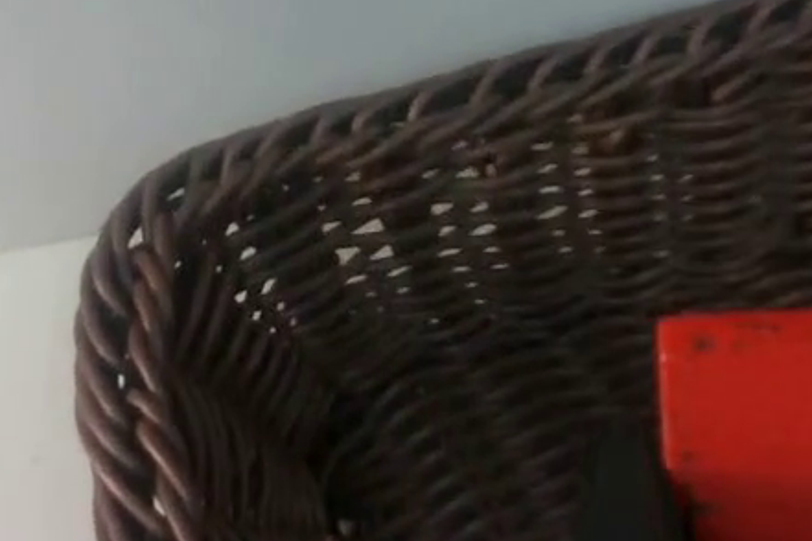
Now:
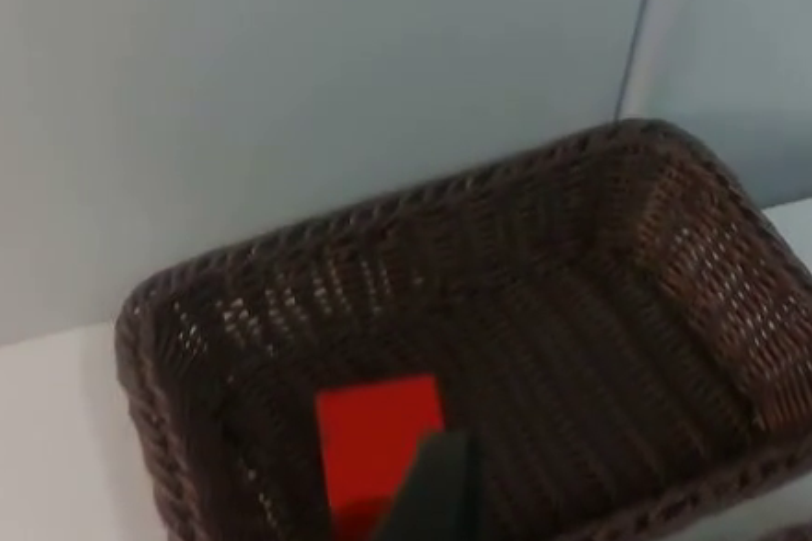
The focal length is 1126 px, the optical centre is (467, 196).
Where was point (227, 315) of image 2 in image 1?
[346, 254]
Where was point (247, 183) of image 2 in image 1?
out of view
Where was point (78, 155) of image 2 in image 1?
out of view
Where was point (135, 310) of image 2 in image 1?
[133, 235]
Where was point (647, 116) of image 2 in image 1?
out of view
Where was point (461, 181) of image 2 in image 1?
out of view
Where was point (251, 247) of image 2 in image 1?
[408, 104]
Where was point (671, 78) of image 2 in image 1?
out of view
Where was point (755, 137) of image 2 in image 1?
out of view
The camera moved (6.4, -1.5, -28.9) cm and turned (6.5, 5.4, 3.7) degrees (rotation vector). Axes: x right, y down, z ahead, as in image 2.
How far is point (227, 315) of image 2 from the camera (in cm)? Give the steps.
Match in image 1: (346, 254)
Lens distortion: small
With the camera's turn undone = (346, 254) rotated by (-6.5, -5.4, -3.7) degrees = (243, 397)
Disparity in y = 397 - 315 = 82 px
Pixels from centre = 397 - 196 = 201 px
Depth = (focal length × move down - pixels from centre × move ahead) / disparity = (1126 × (-1.5) - 201 × (-28.9)) / 82 = (-1689 - (-5808.9)) / 82 = 4119.9 / 82 = 50.2 cm
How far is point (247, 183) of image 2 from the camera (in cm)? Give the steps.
Match in image 1: out of view, so can't triangulate
Estimated depth ≈ 51.0 cm
